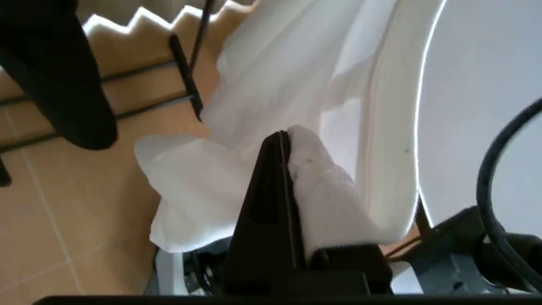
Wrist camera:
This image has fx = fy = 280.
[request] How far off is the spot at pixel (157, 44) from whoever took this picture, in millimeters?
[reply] 1223 millimeters.
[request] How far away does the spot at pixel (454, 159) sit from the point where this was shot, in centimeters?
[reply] 133.3 centimeters.
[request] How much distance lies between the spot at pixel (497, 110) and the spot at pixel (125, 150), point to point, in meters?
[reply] 1.517 meters.
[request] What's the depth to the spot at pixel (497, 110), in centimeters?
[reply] 109.7 centimeters.
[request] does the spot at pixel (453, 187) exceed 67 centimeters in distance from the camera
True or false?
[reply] True.
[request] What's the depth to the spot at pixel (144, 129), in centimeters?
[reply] 117.0 centimeters.
